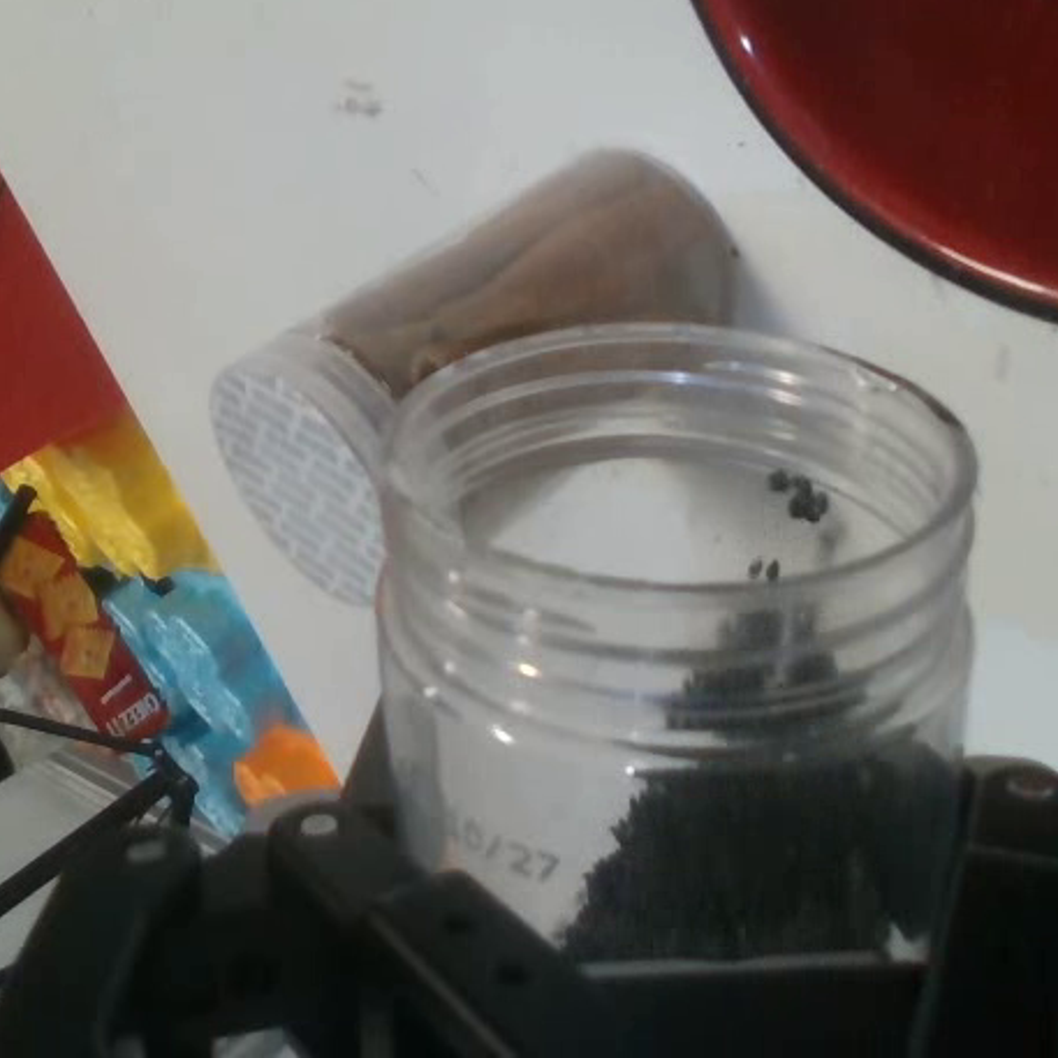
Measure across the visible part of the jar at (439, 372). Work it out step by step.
True size ≈ 13.0 cm
Opposite edges: (257, 518), (682, 179)
Apparent size = √((682 − 257)² + (518 − 179)²) = 544 px
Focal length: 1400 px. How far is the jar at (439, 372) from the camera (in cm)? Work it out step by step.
Distance = focal length × true size ÷ apparent size = 1400 × 13.0 ÷ 544 = 33.5 cm
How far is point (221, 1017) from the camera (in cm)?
12.9
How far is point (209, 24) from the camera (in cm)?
45.9
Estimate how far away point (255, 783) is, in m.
1.054
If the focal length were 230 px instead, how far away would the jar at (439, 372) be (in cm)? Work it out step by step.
Distance = focal length × true size ÷ apparent size = 230 × 13.0 ÷ 544 = 5.5 cm
